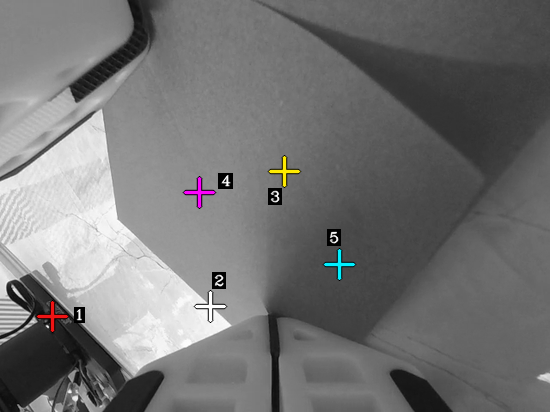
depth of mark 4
0.085 m.
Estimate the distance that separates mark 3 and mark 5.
0.021 m.
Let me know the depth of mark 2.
0.116 m.
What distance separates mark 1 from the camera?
0.338 m.
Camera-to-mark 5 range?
0.065 m.
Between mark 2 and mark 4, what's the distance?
0.049 m.
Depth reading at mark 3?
0.064 m.
